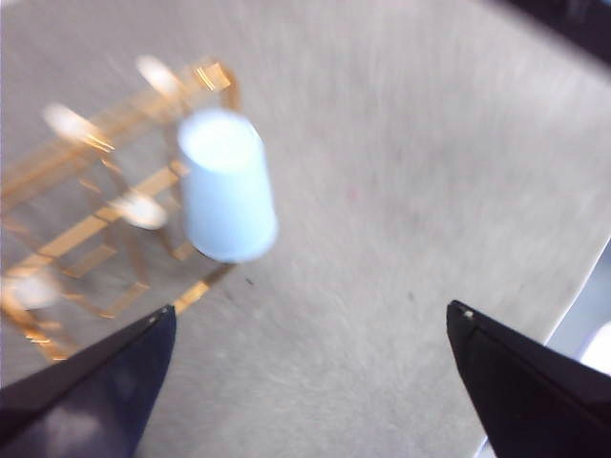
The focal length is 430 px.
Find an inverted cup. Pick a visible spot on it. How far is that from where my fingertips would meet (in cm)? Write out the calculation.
Where the fingertips would meet: at (312, 316), depth ≈ 13.3 cm
Inverted cup: at (226, 184), depth ≈ 32.3 cm
Forward = object depth − fingertip depth = 32.3 − 13.3 = 19.0 cm
Right of the fingertips ≈ -6.4 cm
Down from the fingertips ≈ -6.0 cm
Total distance = √(forward² + right² + down²) = √(19.0² + (-6.4)² + (-6.0)²) = 20.9 cm
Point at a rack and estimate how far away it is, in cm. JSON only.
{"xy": [96, 230], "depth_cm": 43.7}
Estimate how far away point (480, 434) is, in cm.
39.0
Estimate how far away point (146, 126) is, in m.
0.511
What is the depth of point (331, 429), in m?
0.375
